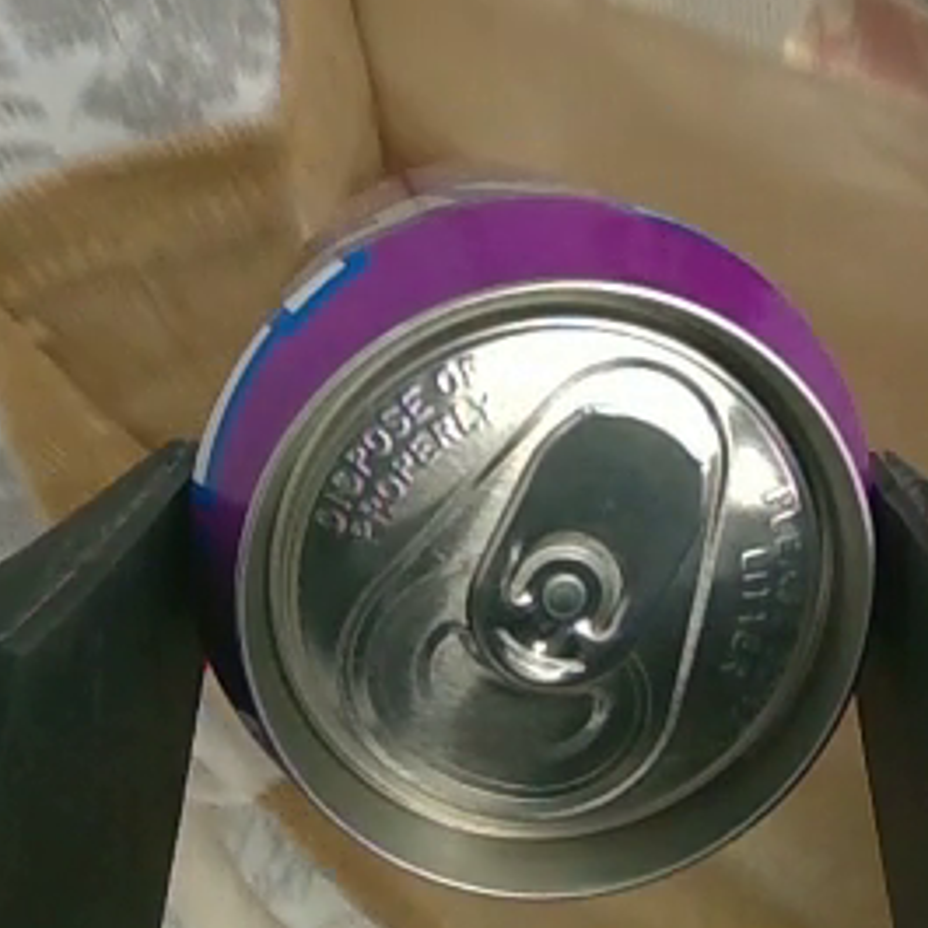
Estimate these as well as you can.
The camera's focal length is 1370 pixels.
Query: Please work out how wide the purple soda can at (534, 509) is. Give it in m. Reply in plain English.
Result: The real-world width of the purple soda can at (534, 509) is close to 0.057 metres.
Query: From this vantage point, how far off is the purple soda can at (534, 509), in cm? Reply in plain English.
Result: The purple soda can at (534, 509) has a depth from the camera of 11.1 centimetres.
